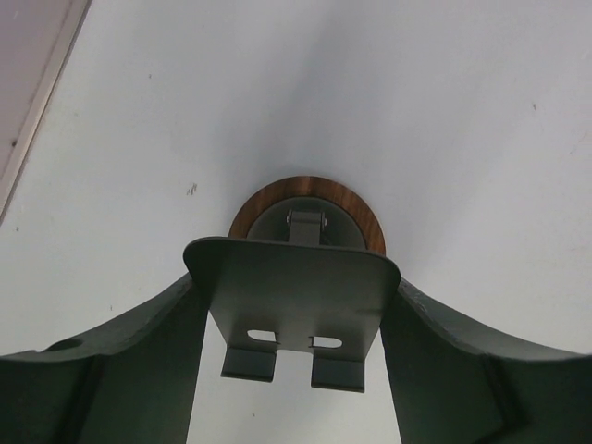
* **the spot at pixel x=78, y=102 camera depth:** 0.221 metres
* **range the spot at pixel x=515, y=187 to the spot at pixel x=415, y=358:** 0.154 metres
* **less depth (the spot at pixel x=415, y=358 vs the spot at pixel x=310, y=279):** The spot at pixel x=415, y=358
